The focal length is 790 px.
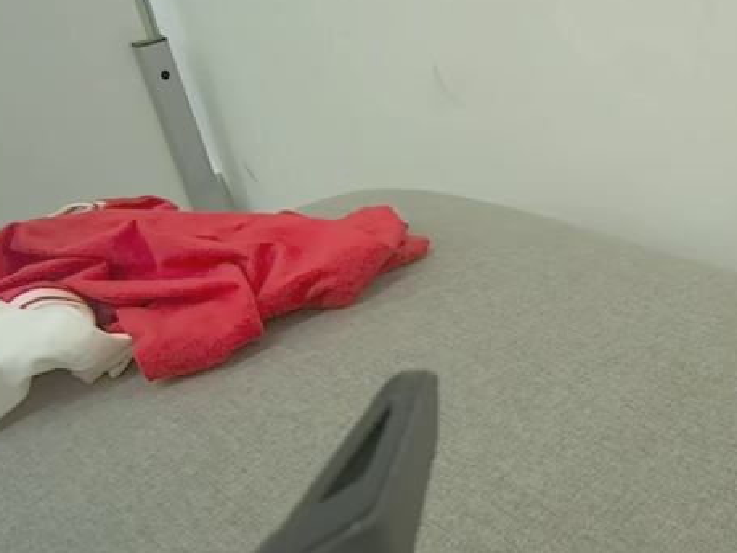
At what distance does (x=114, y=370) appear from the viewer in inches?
16.32

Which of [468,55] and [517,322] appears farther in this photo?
[468,55]

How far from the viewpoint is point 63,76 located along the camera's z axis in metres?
1.09

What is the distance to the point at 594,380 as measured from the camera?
31.9 cm

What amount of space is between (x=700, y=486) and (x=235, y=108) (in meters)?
0.98

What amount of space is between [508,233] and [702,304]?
0.15 meters

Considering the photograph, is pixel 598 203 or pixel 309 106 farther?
pixel 309 106

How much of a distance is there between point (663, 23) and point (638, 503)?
0.41m

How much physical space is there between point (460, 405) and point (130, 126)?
932mm

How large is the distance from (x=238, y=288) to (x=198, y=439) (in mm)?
84

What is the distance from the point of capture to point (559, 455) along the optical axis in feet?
0.92

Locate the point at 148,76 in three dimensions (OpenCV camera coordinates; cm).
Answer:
(-27.0, -25.6, 115.0)

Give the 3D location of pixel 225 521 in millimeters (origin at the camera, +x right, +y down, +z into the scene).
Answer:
(-48, 86, 300)

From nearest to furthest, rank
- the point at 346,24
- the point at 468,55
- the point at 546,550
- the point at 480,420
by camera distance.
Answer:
1. the point at 546,550
2. the point at 480,420
3. the point at 468,55
4. the point at 346,24

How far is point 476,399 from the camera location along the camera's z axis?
32.4 centimetres

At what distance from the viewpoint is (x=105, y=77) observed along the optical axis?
1.12 metres

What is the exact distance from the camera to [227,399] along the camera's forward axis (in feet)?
1.22

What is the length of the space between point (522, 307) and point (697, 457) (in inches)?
5.55

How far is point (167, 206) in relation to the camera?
0.51 metres

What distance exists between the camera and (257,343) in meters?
0.41

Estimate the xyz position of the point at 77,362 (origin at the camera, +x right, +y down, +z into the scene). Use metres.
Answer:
(-0.123, 0.039, 0.397)

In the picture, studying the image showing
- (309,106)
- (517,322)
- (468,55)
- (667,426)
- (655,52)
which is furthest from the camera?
(309,106)

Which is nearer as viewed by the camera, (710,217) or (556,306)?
(556,306)
